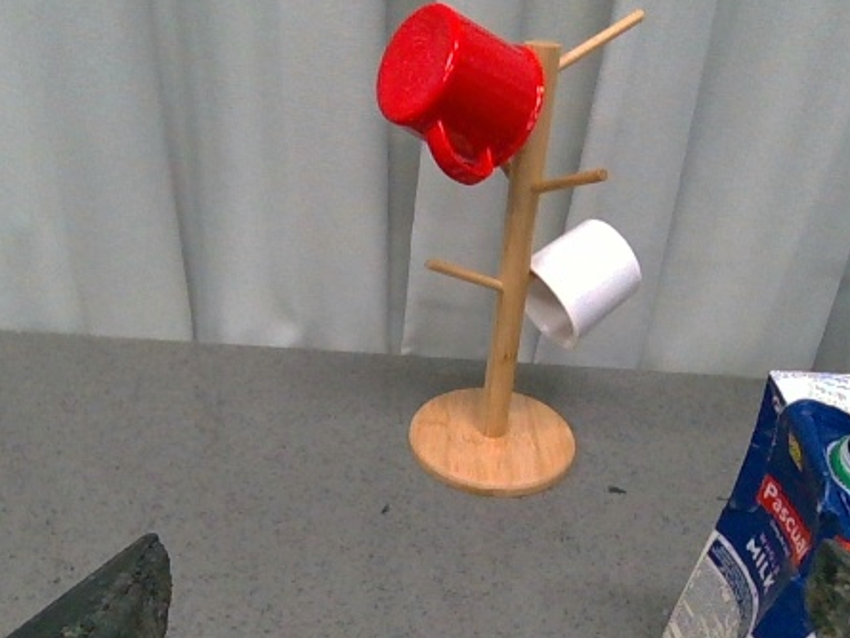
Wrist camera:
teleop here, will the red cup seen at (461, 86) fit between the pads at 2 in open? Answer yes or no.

no

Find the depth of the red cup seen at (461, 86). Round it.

40 cm

